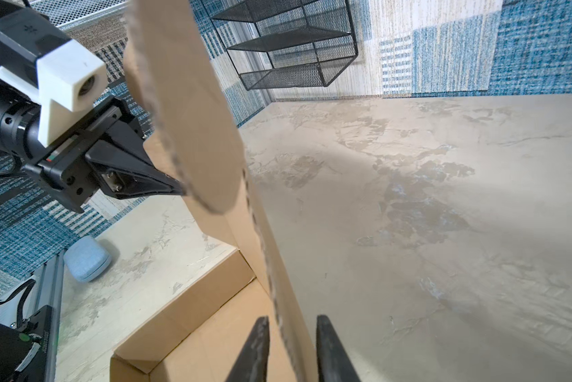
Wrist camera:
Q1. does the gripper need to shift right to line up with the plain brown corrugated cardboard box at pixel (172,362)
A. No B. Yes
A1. A. No

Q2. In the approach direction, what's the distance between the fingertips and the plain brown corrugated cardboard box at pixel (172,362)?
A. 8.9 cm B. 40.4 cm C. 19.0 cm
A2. A. 8.9 cm

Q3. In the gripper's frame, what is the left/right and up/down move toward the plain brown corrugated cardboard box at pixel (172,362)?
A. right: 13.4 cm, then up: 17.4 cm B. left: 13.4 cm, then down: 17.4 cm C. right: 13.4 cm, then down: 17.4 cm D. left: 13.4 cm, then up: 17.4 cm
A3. B. left: 13.4 cm, then down: 17.4 cm

